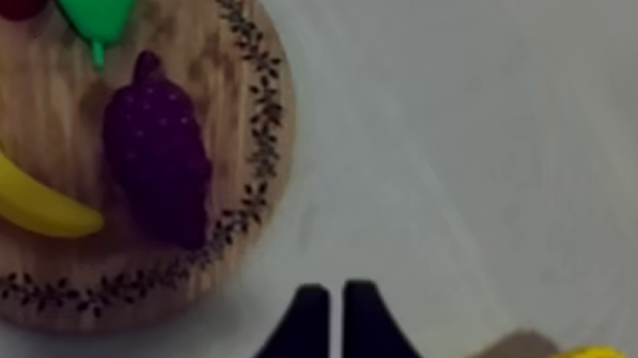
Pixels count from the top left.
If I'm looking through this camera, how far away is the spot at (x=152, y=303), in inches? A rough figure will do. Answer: 16
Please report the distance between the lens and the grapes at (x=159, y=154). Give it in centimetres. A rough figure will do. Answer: 39
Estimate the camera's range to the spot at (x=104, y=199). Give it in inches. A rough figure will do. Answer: 16
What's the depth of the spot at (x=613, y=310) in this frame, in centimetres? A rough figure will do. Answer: 55
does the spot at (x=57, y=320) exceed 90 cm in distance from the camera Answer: nope
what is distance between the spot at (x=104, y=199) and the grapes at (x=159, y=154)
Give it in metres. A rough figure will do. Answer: 0.06
